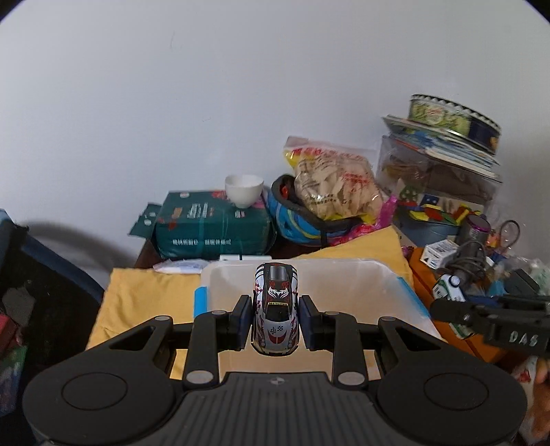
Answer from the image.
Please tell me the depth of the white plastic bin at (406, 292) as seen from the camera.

Around 32.2 centimetres.

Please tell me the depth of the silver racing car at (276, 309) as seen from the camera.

Around 13.8 centimetres.

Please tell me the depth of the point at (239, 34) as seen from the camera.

Around 49.2 centimetres.

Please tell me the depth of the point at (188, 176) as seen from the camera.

Around 68.6 centimetres.

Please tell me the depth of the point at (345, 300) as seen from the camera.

Around 40.7 centimetres.

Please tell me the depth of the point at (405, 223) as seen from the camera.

Around 67.7 centimetres.

